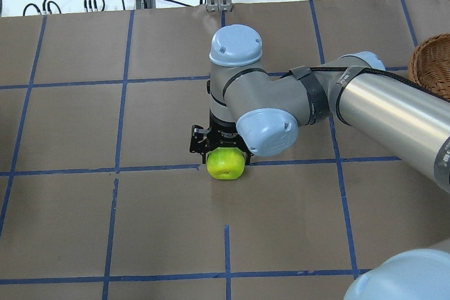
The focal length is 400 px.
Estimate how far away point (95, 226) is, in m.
0.839
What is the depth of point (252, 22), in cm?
104.4
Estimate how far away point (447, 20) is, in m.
1.014
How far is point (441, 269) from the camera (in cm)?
22.2
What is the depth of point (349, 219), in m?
0.820
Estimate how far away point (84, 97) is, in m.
0.986
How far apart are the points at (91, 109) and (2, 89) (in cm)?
24.4
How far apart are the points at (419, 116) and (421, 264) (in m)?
0.223
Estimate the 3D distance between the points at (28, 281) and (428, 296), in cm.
78.1
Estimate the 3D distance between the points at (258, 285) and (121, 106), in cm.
52.3
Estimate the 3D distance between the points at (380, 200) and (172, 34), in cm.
65.5
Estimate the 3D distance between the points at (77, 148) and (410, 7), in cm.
91.0
